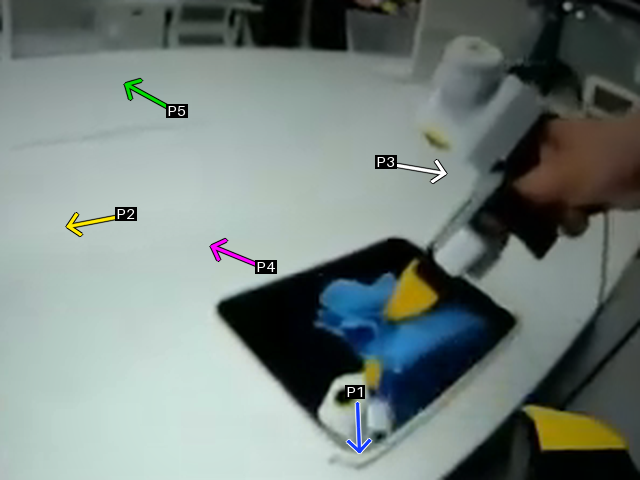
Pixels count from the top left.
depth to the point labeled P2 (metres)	0.379
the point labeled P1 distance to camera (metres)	0.252
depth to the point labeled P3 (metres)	0.680
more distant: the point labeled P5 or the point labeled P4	point labeled P5
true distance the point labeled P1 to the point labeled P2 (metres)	0.319
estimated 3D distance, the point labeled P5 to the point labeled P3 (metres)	0.611
